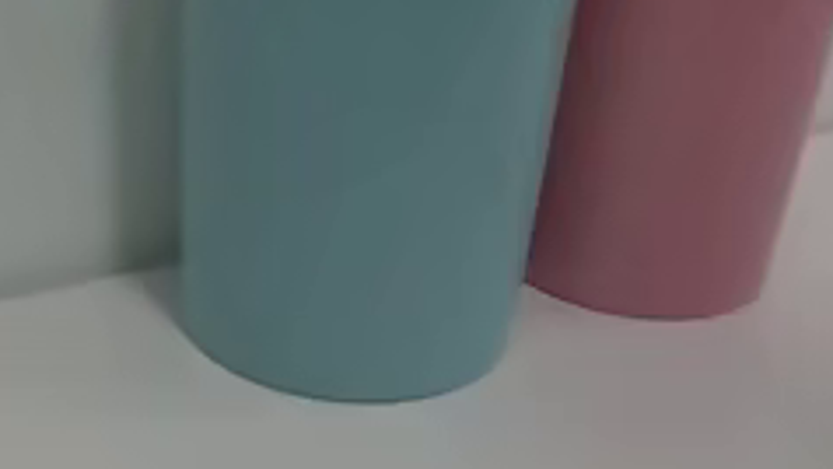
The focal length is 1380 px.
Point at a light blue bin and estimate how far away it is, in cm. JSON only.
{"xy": [372, 29], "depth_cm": 48.9}
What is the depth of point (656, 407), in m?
0.597
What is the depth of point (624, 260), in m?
0.650
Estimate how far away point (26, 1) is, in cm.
55.5
